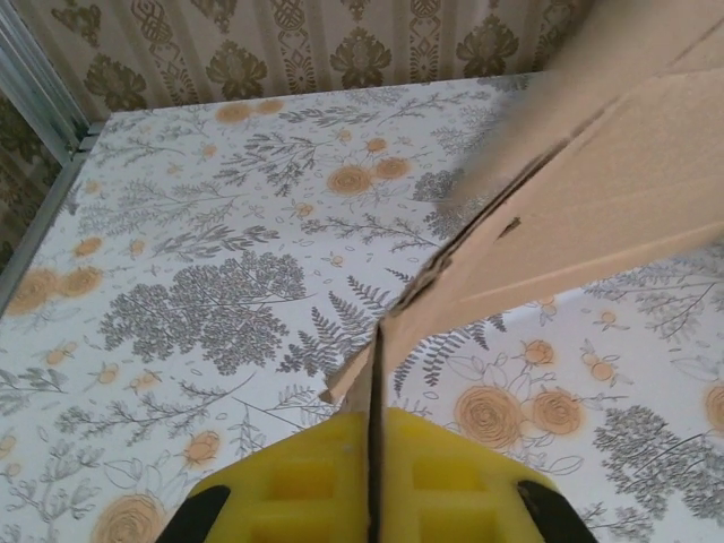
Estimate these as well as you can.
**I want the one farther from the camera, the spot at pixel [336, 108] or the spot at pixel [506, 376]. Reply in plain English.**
Of the spot at pixel [336, 108] and the spot at pixel [506, 376], the more remote from the camera is the spot at pixel [336, 108].

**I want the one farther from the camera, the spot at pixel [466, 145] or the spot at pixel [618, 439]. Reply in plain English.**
Of the spot at pixel [466, 145] and the spot at pixel [618, 439], the more remote from the camera is the spot at pixel [466, 145].

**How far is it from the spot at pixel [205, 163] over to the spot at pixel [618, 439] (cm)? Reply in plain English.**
Measured point to point, the spot at pixel [205, 163] and the spot at pixel [618, 439] are 41.2 centimeters apart.

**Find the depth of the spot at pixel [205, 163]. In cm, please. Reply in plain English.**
Looking through the camera, the spot at pixel [205, 163] is about 43.7 centimeters away.

